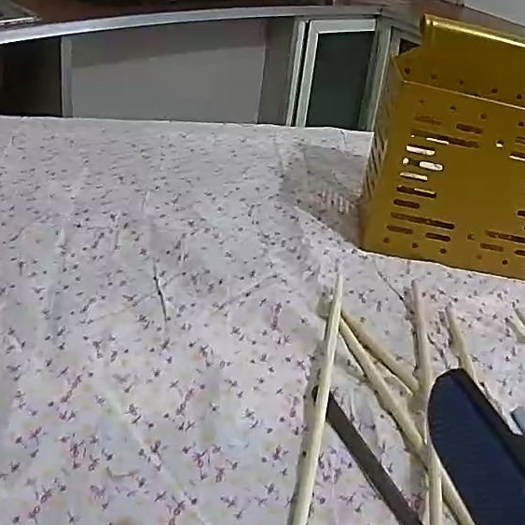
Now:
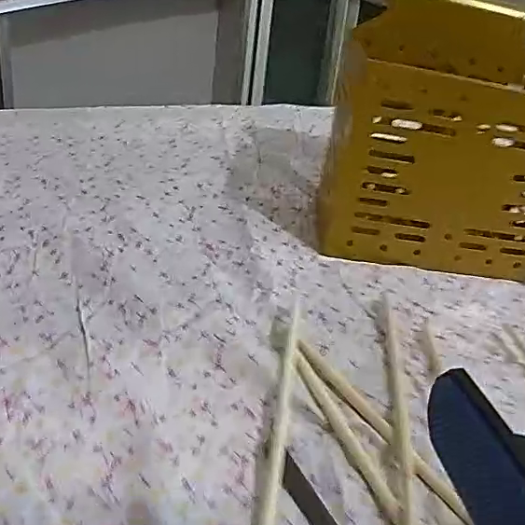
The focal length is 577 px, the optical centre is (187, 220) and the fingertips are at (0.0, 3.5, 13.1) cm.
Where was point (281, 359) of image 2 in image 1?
[327, 324]
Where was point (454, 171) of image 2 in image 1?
[476, 179]
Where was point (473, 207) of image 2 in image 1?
[492, 212]
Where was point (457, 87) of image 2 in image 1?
[480, 106]
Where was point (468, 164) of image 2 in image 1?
[489, 174]
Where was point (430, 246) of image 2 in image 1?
[455, 245]
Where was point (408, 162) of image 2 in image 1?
[437, 171]
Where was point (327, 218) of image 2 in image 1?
[367, 220]
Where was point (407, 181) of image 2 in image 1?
[436, 187]
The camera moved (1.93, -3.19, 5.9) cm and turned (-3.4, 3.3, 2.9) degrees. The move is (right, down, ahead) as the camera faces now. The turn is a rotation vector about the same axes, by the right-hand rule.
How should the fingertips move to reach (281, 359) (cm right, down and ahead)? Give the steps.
In image 1: (327, 324)
Lens distortion: small
With the camera's turn undone = (327, 324) rotated by (3.4, -3.3, -2.9) degrees = (295, 282)
Parallax in y = 282 − 359 = -77 px
Pixels from centre = 282 − 220 = 62 px
Depth = (focal length × move down − pixels from centre × move ahead) / parallax = (577 × (-3.19) − 62 × 5.9) / (-77) = (-1840.63 − 365.8) / (-77) = -2206.43 / (-77) = 28.7 cm
Right of the camera ≈ 4.8 cm
Down from the camera ≈ 7.1 cm
From the fingertips = (right, down, depth) − fingertips = (4.8, 7.1, 28.7) − (0.0, 3.5, 13.1) = (4.8, 3.6, 15.6) cm
Is that point where the fingertips would close? no
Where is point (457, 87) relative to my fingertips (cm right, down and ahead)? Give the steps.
In image 1: (480, 106)
Lens distortion: too large to triangulate
Depth by eye ≈ 29.0 cm
Right of the camera ≈ 15.0 cm
Down from the camera ≈ -7.4 cm
From the fingertips = (right, down, depth) − fingertips = (15.0, -7.4, 29.0) − (0.0, 3.5, 13.1) = (15.0, -10.9, 15.9) cm
Is that point where the fingertips would close? no
